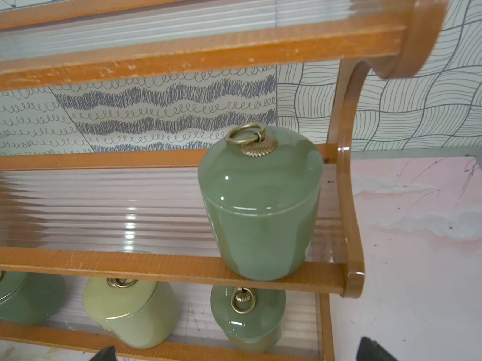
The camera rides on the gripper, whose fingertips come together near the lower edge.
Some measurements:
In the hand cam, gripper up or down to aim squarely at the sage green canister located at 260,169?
up
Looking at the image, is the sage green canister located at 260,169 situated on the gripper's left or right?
right
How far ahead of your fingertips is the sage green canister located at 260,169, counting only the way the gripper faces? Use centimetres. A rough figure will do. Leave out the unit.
7
